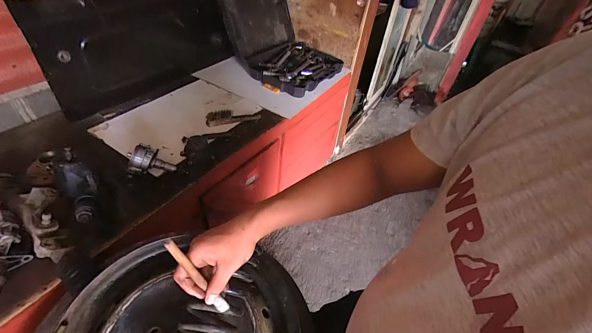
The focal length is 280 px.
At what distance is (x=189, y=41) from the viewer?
4.297ft

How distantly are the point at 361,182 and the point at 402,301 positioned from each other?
16.5 centimetres

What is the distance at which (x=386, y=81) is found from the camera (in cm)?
243.6

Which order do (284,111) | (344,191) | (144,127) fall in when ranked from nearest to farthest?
(344,191) → (144,127) → (284,111)

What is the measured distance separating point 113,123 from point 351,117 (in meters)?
1.571

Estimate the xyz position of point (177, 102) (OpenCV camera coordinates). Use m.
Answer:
(-0.474, -0.256, 1.115)

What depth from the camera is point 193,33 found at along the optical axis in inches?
49.85

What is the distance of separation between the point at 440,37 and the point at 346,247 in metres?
1.908

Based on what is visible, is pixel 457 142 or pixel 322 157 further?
pixel 322 157

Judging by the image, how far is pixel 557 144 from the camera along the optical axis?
0.632ft

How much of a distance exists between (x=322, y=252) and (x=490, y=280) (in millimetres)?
1324

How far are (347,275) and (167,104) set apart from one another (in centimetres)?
114.7

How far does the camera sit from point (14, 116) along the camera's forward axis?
93.6cm

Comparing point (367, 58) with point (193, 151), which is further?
point (367, 58)

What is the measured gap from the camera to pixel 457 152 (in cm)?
28.8

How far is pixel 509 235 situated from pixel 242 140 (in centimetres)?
92.1

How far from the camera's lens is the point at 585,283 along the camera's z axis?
0.501 ft

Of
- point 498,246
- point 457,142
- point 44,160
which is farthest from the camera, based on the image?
point 44,160

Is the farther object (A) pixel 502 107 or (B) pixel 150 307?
(B) pixel 150 307

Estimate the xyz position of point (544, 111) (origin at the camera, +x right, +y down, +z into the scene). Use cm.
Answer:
(18.8, -4.2, 21.1)

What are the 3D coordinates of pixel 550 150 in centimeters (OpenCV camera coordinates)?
(17.7, -1.1, 19.5)

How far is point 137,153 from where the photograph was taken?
31.26 inches

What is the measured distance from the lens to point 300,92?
1.224 m
